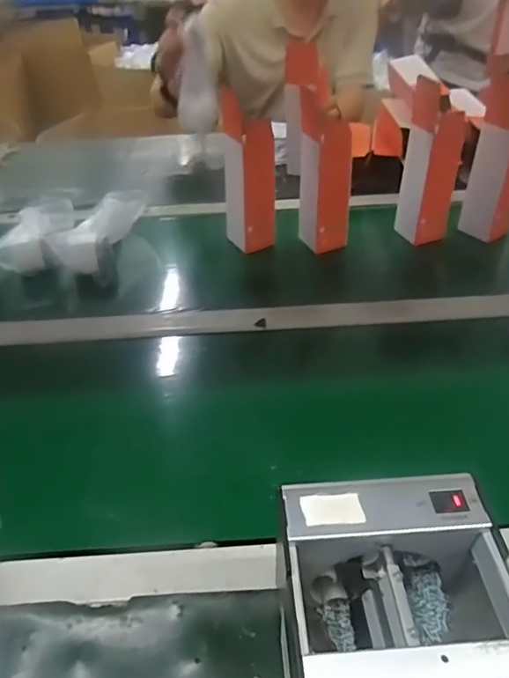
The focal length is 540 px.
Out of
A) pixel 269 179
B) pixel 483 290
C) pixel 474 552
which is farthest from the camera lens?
pixel 483 290

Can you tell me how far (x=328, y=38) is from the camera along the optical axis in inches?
49.07

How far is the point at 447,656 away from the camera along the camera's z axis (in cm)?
26.3

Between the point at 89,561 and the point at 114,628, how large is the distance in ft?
0.215

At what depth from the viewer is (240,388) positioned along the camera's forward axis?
989 mm

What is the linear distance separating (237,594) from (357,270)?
760 mm

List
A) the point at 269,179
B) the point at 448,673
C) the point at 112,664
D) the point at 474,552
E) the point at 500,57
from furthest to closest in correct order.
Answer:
the point at 500,57 → the point at 269,179 → the point at 112,664 → the point at 474,552 → the point at 448,673

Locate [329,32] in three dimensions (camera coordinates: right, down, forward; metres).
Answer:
(0.173, -0.704, 1.236)

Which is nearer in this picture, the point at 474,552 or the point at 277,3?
the point at 474,552

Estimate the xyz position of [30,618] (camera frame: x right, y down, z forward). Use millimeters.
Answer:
(-174, 218, 419)

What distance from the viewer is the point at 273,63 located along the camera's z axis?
1226 mm

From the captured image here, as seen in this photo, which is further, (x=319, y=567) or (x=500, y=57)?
(x=500, y=57)

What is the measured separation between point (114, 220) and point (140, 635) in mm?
642

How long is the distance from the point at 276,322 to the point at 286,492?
0.396m

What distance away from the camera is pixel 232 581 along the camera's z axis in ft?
1.428

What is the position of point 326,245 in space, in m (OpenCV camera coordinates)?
(0.111, -0.145, 0.835)

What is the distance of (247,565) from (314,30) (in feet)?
3.935

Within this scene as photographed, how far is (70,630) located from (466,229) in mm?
780

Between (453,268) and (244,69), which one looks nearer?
(453,268)

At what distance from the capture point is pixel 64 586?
1.434 feet

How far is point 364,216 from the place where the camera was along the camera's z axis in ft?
3.394

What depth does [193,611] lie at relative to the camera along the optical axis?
420 mm

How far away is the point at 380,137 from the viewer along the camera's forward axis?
40.92 inches
